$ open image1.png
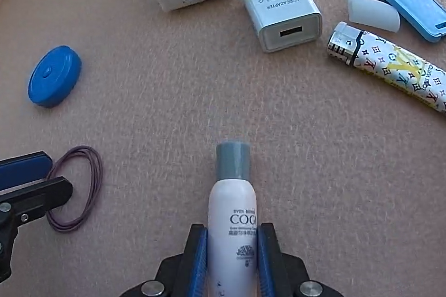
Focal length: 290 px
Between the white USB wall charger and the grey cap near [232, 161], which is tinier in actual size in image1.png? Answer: The grey cap.
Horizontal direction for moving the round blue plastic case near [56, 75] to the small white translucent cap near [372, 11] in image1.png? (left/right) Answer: Right.
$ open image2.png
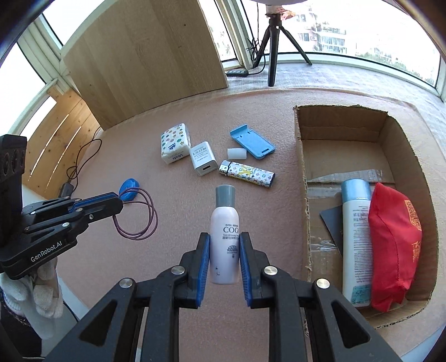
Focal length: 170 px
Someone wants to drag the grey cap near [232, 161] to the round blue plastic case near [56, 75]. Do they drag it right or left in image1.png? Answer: Left.
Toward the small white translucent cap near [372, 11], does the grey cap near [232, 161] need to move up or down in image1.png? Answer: Up.
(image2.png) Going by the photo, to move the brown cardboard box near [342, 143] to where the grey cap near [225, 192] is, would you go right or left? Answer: Left.
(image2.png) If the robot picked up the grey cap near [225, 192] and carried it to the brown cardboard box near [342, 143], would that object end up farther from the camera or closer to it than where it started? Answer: Farther.
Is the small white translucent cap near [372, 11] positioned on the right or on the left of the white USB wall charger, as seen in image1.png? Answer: Right.
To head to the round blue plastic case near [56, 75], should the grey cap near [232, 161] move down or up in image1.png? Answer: Up.
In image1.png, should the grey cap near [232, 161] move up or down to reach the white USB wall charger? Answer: Up.
